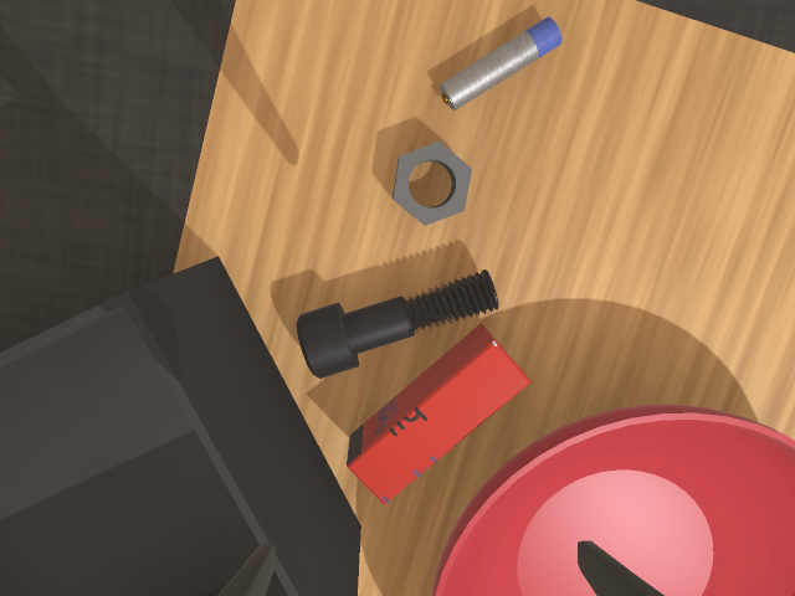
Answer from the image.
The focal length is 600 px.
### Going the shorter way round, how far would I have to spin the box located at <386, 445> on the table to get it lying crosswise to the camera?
roughly 41°

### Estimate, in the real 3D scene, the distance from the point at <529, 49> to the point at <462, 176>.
roughly 4.9 cm

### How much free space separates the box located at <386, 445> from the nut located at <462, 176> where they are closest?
roughly 4.4 cm

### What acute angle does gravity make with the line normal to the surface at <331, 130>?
roughly 0°

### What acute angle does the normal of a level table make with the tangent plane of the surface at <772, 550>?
roughly 59°

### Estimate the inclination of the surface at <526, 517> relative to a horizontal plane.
roughly 24°

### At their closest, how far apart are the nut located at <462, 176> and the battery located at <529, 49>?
roughly 1.3 cm

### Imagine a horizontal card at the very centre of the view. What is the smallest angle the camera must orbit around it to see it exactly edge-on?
roughly 80°

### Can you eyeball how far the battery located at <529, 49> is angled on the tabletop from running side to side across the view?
roughly 31°

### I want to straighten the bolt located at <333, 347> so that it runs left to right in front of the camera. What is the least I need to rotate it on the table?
roughly 17°

